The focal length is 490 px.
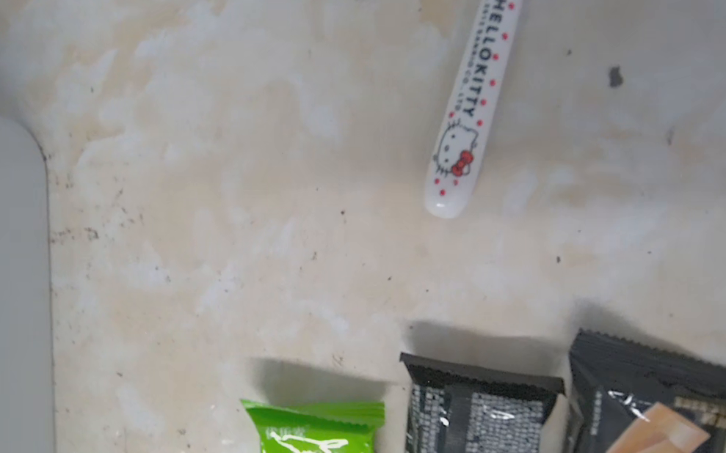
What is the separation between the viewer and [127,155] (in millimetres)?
189

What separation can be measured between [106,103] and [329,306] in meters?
0.113

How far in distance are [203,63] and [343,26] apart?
53 millimetres

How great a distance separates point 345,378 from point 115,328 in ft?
0.322

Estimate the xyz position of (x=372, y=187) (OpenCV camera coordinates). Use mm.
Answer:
(3, -12, 177)

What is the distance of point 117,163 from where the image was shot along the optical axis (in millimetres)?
190

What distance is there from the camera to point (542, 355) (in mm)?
174

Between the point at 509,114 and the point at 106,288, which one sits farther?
the point at 106,288

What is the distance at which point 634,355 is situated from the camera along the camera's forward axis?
0.534 ft

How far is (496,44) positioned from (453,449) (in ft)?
0.404

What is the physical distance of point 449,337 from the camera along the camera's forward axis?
7.01 inches

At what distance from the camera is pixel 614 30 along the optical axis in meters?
0.162

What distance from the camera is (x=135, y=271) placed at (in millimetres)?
193

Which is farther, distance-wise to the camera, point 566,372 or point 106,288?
point 106,288

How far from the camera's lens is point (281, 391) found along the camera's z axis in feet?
0.620

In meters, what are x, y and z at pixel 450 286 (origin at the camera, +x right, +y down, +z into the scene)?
(0.030, 0.021, 0.176)

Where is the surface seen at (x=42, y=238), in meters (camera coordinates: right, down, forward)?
(-0.130, 0.005, 0.191)

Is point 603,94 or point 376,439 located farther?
point 376,439

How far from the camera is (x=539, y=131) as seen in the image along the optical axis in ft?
0.550

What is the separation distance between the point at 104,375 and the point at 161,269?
0.053 m

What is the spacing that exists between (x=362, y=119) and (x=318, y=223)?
0.038m
